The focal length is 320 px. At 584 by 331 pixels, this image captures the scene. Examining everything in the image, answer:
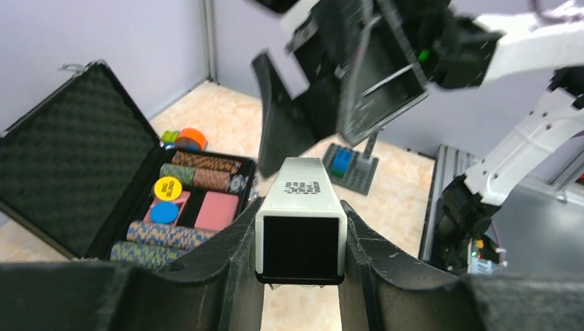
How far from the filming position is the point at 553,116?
434 mm

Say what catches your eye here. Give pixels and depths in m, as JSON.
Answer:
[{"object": "remote control", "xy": [301, 200], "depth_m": 0.112}]

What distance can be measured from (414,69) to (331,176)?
53.2 cm

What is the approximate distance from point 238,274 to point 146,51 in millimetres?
832

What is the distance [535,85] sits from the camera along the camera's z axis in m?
0.690

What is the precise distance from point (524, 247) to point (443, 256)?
0.204 m

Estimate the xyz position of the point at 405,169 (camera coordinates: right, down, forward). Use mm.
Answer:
(283, 9, 793)

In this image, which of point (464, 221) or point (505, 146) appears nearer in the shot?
point (505, 146)

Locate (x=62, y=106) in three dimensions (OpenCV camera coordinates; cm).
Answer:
(-35.9, -9.2, 50.8)

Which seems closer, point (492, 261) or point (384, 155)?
point (492, 261)

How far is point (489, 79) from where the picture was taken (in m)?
0.336

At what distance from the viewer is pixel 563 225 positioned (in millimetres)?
702

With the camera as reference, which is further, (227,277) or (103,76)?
(103,76)

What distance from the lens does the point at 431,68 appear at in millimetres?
307

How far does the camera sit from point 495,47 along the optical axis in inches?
12.37

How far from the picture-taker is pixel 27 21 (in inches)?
20.77

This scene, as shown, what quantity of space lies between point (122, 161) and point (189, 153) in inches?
5.25

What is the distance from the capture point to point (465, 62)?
0.307m
